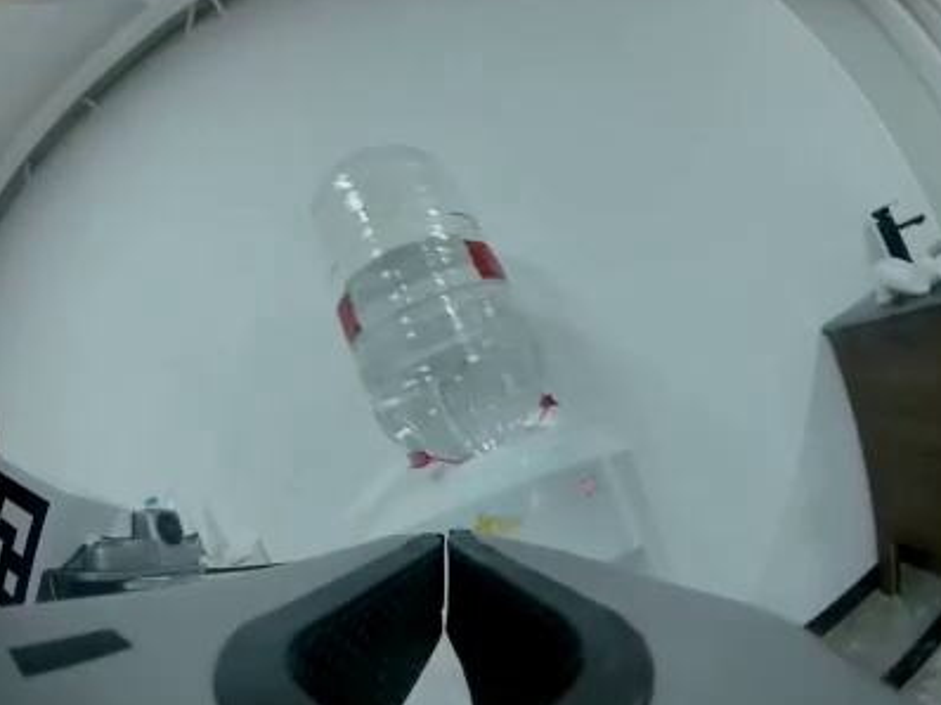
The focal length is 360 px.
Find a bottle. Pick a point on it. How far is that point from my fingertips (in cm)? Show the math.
Where the fingertips would meet: pixel (423, 518), depth ≈ 10.7 cm
Bottle: pixel (436, 332), depth ≈ 40.3 cm
Ahead = object depth − fingertip depth = 40.3 − 10.7 = 29.6 cm
Right of the fingertips ≈ -0.3 cm
Down from the fingertips ≈ -7.3 cm
Total distance = √(ahead² + right² + down²) = √(29.6² + (-0.3)² + (-7.3)²) = 30.5 cm
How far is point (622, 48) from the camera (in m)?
0.69
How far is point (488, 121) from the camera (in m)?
0.72
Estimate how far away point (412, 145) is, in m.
0.73
